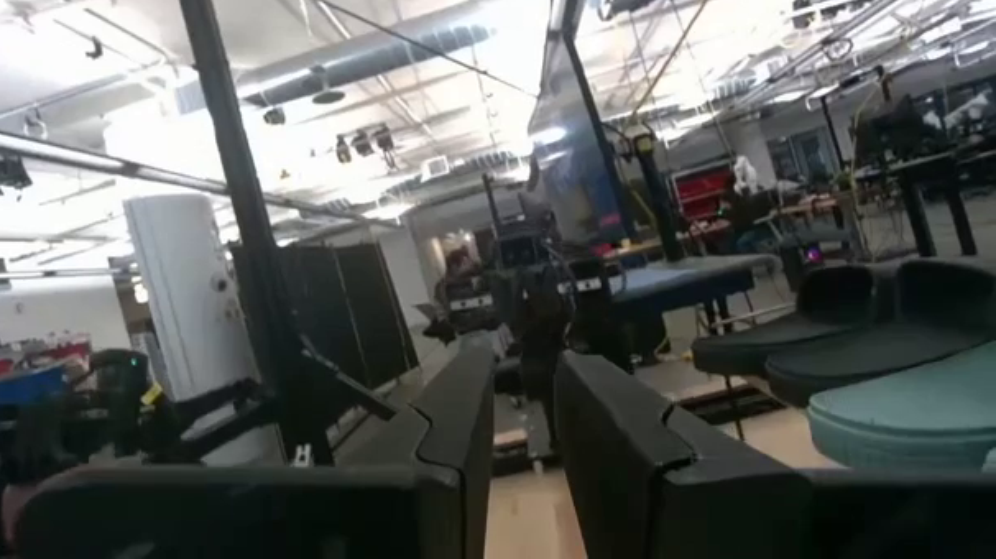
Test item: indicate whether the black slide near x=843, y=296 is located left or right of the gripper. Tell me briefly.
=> Easy: right.
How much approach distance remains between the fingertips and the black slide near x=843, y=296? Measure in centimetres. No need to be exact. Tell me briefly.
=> About 30 cm along the axis.
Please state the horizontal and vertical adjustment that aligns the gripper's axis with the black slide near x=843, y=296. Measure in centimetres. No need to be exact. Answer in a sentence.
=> Move the gripper 29 cm to the right and 12 cm down.
